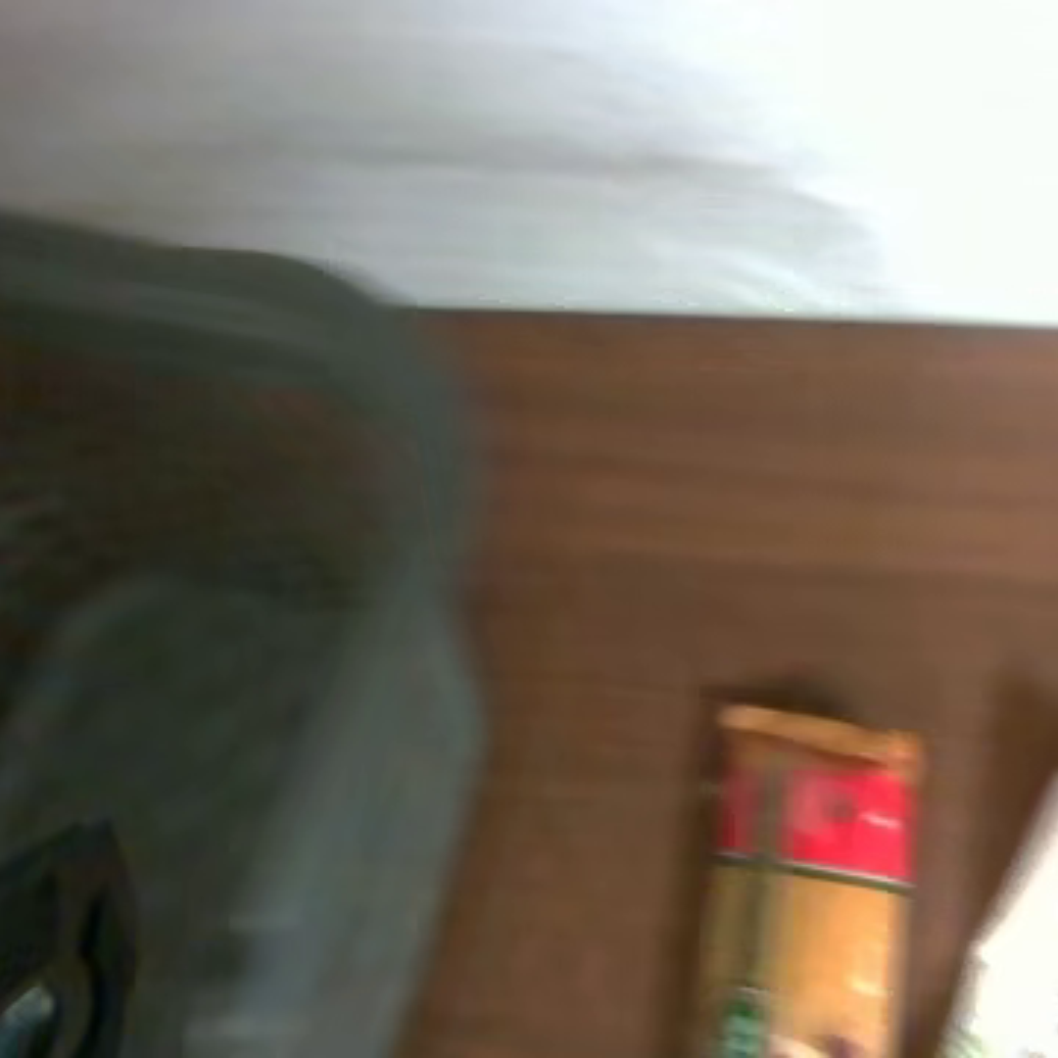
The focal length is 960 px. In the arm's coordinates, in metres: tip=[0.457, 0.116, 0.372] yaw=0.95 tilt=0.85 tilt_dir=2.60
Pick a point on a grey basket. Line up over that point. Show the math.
Grey basket: at (66, 456)
Going straight down, the gripper lands at: (675, 914)
Error right in the picture ≈ -0.239 m
Error up in the picture ≈ 0.165 m
Picture right, in the arm's axes = (cos(yaw), sin(yaw)) = (cos(0.95), sin(0.95)) = (0.582, 0.813)
Picture up, in the arm's axes = (-sin(yaw), cos(yaw)) = (-0.813, 0.582)
Move = error right · picture right + error up · picture up = -0.239 · (0.582, 0.813) + 0.165 · (-0.813, 0.582) = (-0.273, -0.098) m
Target = tip + move = (0.457, 0.116) + (-0.273, -0.098) = (0.184, 0.018) m
Length of the move = √((-0.273)² + (-0.098)²) = 0.290 m
Lined up before moving (within 0.02 m)? 0.290 ≥ 0.02, so no
